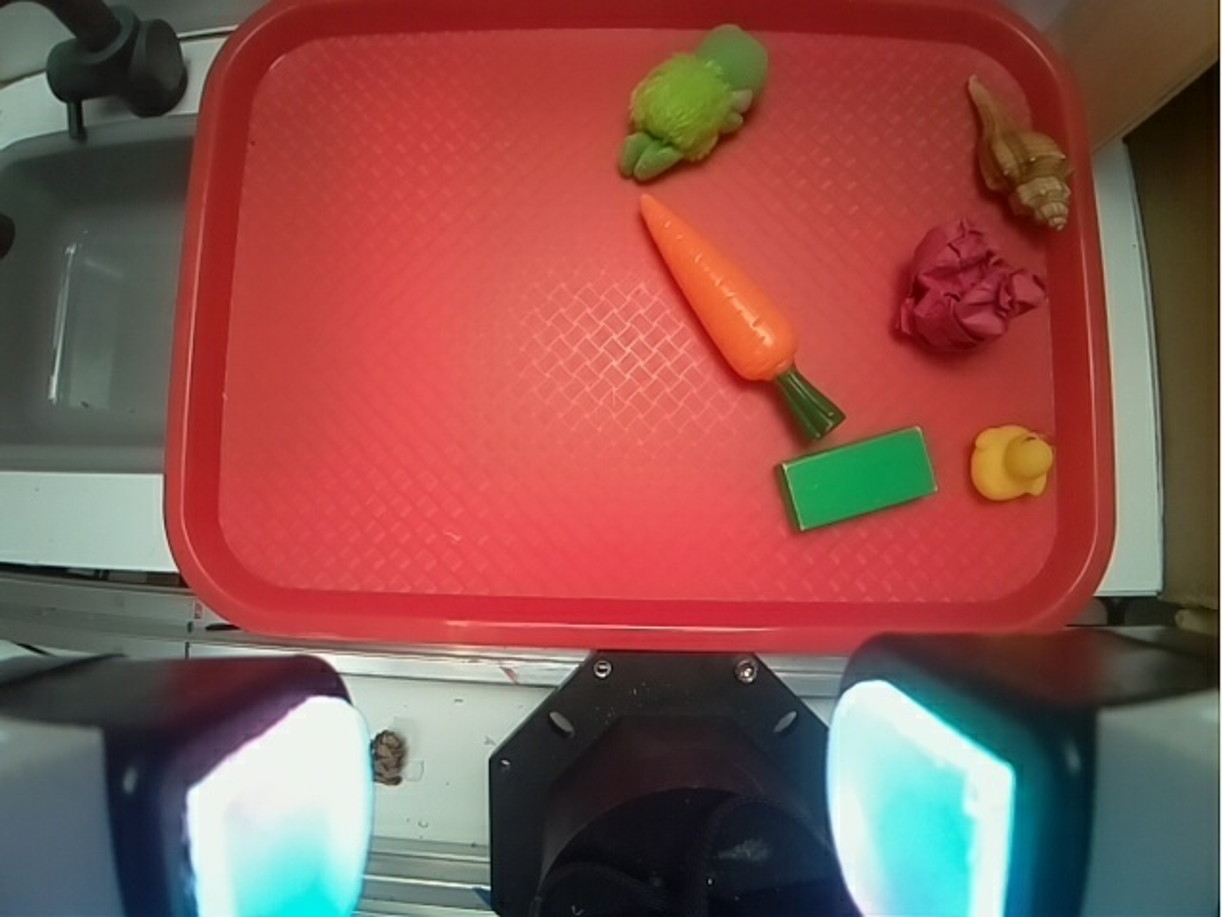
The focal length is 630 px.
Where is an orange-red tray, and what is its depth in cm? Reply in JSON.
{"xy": [440, 384], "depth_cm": 28.1}
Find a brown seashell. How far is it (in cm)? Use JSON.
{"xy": [1020, 157], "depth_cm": 25.4}
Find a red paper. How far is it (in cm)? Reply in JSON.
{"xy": [967, 287], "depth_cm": 24.5}
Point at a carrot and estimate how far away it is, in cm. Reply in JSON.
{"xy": [736, 318], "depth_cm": 25.5}
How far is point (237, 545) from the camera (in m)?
0.280
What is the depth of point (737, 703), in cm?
25.0
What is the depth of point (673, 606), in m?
0.268
